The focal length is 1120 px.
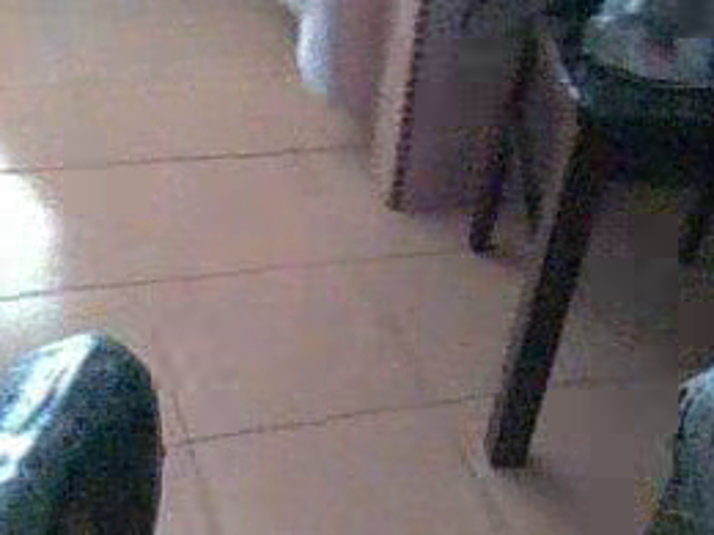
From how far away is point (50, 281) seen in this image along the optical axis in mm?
1225

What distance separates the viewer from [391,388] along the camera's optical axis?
1155mm

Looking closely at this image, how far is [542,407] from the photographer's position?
1160 millimetres

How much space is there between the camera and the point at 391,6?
1393mm

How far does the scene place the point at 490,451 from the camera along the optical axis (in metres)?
1.094

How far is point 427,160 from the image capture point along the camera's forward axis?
4.600 ft

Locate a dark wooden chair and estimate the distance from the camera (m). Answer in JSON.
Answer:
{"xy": [657, 100], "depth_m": 0.939}

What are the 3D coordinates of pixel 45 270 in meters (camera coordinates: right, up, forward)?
(-0.350, -0.003, 1.241)

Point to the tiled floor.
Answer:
(275, 275)

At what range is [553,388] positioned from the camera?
3.909ft

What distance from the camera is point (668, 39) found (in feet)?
3.169

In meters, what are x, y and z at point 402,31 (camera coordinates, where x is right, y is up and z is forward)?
(0.053, 0.281, 1.348)
